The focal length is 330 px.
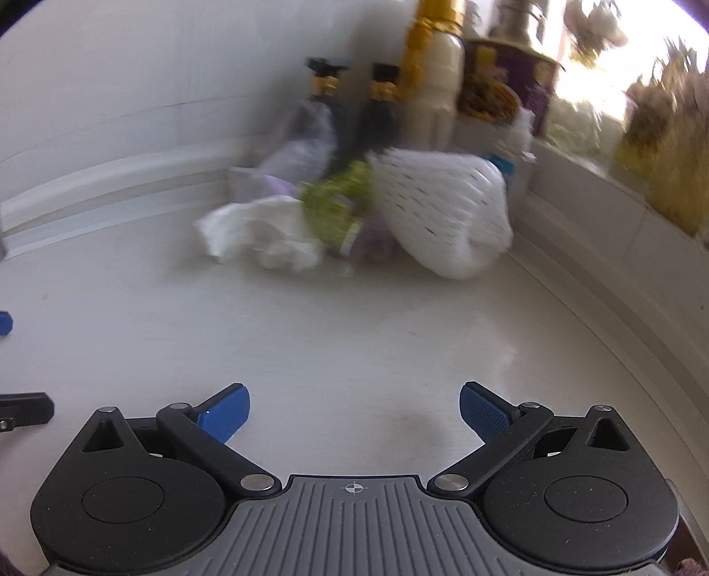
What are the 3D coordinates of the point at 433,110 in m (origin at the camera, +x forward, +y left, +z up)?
(0.272, -0.074, 0.193)

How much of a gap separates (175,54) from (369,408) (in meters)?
0.347

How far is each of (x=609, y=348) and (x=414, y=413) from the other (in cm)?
18.5

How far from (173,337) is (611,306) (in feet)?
1.063

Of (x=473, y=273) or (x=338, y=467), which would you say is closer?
(x=338, y=467)

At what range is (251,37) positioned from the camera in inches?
9.01

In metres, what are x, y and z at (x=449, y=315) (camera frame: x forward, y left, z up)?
(0.219, -0.063, -0.003)

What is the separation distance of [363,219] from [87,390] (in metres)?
0.205

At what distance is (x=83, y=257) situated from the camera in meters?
0.228

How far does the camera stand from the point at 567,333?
220 millimetres

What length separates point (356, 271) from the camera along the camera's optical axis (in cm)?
24.1

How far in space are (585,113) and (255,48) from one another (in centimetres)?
33.7

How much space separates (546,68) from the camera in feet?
0.772

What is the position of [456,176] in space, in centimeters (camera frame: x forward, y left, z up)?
(18.1, -6.0, 8.1)

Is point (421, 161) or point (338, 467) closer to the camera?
point (338, 467)

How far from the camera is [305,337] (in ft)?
0.625

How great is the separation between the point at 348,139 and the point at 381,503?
1.038 feet

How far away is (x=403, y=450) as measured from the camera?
0.144 metres

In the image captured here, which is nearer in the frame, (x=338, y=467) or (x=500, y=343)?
(x=338, y=467)

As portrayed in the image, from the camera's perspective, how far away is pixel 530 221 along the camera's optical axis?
0.904ft

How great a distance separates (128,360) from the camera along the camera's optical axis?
0.526 feet
